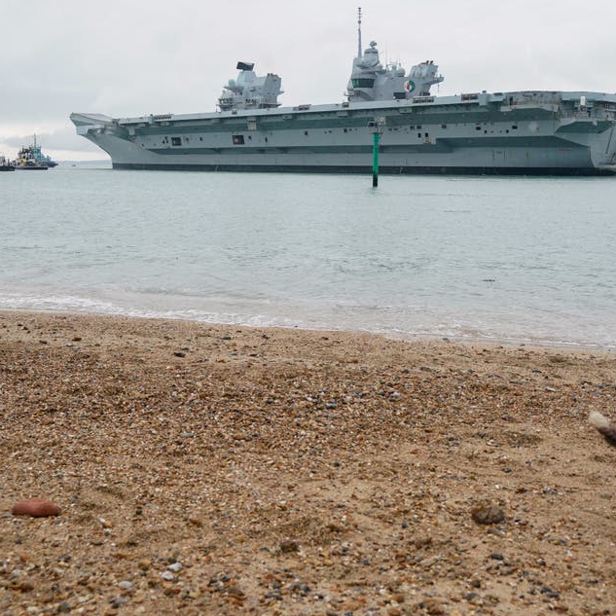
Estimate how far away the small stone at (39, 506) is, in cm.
318.9
